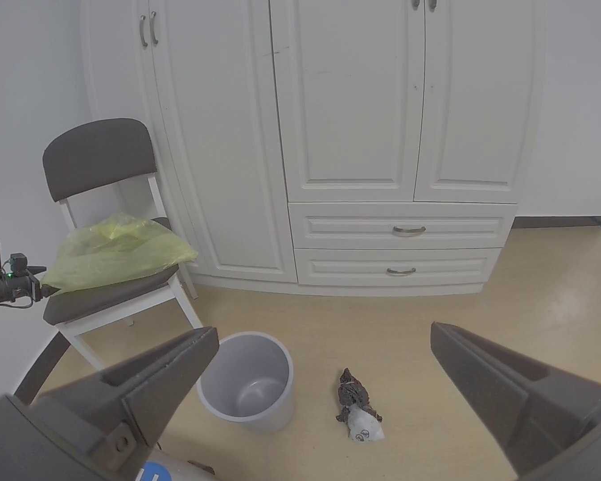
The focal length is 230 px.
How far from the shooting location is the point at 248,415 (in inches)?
23.96

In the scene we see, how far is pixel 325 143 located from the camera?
24.02 inches

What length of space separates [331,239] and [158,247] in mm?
530

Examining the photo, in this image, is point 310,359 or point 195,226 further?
point 195,226

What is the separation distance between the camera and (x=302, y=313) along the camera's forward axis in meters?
0.919

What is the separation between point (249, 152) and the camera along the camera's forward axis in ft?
2.183

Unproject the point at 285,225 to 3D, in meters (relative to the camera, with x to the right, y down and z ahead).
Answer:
(-0.052, -0.049, 0.794)

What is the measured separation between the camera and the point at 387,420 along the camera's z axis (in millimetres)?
546

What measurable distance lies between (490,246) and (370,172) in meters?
0.555

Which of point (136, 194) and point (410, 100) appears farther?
point (136, 194)

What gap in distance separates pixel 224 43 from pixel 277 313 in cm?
94.5

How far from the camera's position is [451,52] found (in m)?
0.397

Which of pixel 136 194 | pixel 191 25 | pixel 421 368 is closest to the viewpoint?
pixel 191 25

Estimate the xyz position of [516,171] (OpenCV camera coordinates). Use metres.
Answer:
(0.682, -0.201, 0.527)

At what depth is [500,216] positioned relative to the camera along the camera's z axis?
623mm

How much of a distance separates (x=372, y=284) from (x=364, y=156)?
0.503 m

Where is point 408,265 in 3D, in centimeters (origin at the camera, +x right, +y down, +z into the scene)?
(39.8, 9.9, 80.4)

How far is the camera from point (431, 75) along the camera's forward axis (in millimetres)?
446

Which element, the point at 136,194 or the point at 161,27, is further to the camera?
the point at 136,194

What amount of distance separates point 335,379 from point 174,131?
950 mm

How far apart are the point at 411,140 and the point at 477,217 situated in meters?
0.362

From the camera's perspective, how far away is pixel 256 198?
29.63 inches

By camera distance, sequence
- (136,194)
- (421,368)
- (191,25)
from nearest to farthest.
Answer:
1. (191,25)
2. (421,368)
3. (136,194)
